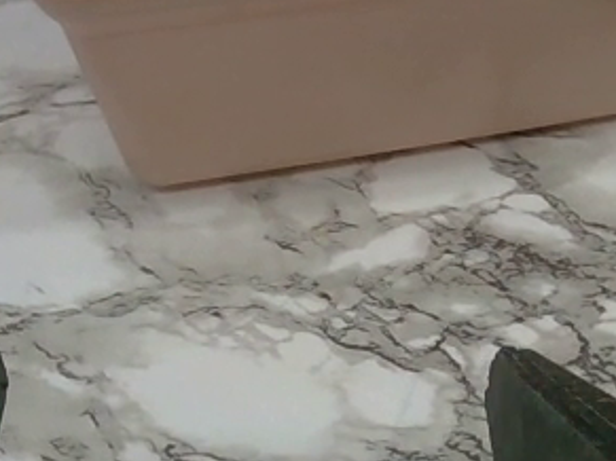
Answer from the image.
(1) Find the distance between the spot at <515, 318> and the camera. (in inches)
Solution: It's 11.7 in away.
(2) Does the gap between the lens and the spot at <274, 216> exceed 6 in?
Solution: yes
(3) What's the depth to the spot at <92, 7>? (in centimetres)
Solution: It's about 25.8 cm away.
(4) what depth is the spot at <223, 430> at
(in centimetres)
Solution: Looks like 27.4 cm.
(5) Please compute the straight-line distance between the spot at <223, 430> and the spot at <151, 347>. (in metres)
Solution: My estimate is 0.044 m.
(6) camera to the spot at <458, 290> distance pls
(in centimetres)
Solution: Estimated at 30.6 cm.
